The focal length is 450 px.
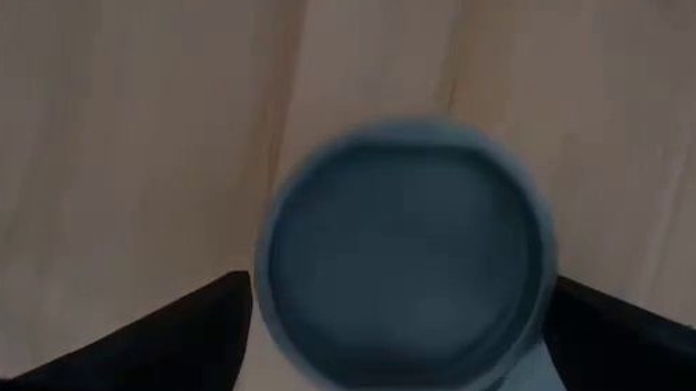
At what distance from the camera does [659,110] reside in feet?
0.476

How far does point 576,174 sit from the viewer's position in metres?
0.145

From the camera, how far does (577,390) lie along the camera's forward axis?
88 millimetres

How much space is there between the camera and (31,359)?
0.449ft

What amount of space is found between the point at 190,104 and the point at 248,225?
0.039m

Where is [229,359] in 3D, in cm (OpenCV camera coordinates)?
(-2.4, 3.4, 9.1)

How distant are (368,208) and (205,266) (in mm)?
66

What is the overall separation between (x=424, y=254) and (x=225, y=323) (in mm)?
44

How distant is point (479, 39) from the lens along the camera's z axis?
0.457 ft

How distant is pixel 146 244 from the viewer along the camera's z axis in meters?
0.137

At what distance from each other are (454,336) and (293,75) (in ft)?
0.285

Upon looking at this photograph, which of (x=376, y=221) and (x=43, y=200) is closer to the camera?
(x=376, y=221)

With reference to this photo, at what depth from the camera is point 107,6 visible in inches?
5.17

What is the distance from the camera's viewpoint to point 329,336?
9.8cm

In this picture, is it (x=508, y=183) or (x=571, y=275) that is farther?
(x=571, y=275)

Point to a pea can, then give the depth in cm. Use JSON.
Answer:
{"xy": [399, 257], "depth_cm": 9.8}

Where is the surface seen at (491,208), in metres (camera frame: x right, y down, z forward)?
(0.032, 0.003, 0.098)
